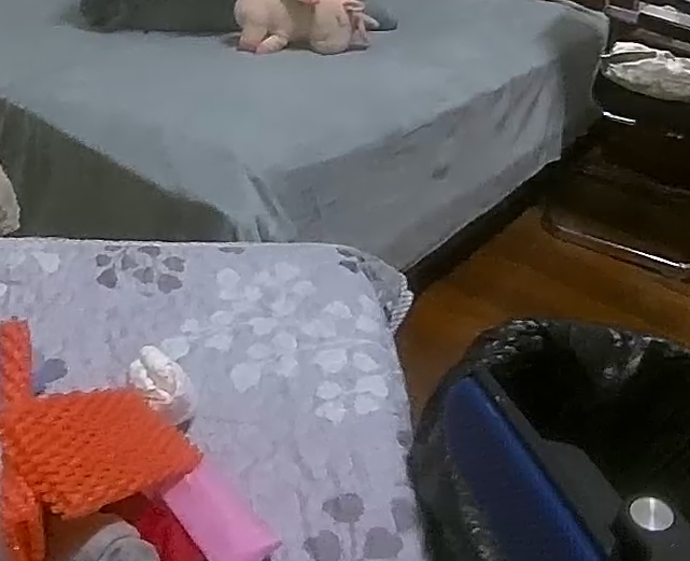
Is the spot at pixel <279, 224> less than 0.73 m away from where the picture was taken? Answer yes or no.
no
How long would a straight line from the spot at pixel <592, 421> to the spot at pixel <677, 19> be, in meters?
1.578 m
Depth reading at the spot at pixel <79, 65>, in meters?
1.195 m
